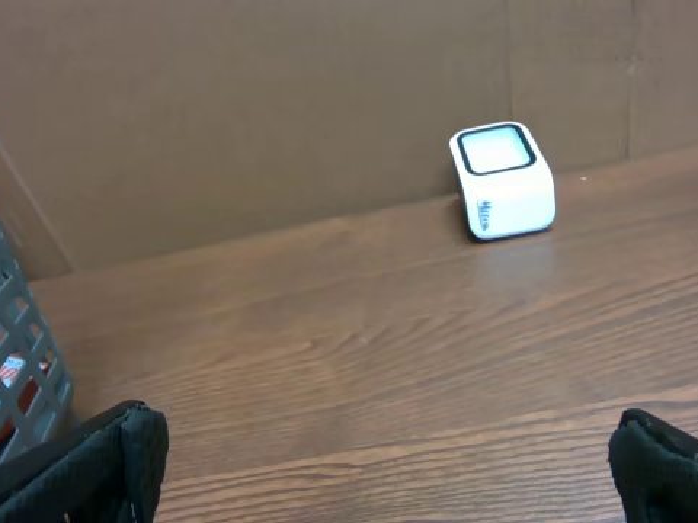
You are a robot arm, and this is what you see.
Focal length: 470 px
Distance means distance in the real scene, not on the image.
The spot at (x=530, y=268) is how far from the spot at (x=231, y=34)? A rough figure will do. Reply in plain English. The distance is about 413mm.
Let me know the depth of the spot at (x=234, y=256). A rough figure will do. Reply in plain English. Its depth is about 607mm.
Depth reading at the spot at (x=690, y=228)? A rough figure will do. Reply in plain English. I'd say 421mm.
